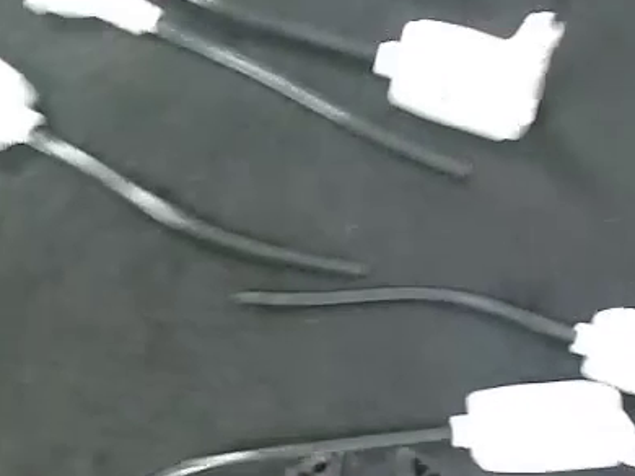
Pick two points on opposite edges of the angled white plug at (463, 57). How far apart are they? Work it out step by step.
Real size ≈ 5.7 cm
Opposite edges: (398, 37), (544, 83)
Size in the image = √((544 - 398)² + (83 - 37)²) = 153 px
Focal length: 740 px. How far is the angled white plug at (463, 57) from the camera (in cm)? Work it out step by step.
Depth = focal length × real size / size in the image = 740 × 5.7 / 153 = 27.6 cm
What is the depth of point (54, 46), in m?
0.268
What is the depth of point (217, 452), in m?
0.270
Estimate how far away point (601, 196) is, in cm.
28.3
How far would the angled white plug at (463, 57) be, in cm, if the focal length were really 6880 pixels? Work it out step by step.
Depth = focal length × real size / size in the image = 6880 × 5.7 / 153 = 256.3 cm
